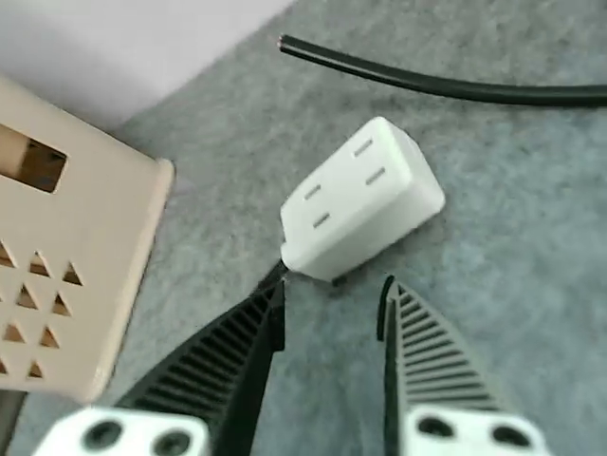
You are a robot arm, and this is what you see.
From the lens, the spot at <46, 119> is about 0.246 m away.
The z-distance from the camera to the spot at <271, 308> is 0.121 m.
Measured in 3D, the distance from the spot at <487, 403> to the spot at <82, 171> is 0.249 m.
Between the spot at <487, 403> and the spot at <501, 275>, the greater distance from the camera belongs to the spot at <501, 275>.
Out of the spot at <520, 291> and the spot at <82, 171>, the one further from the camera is the spot at <82, 171>.
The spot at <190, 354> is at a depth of 0.096 m.
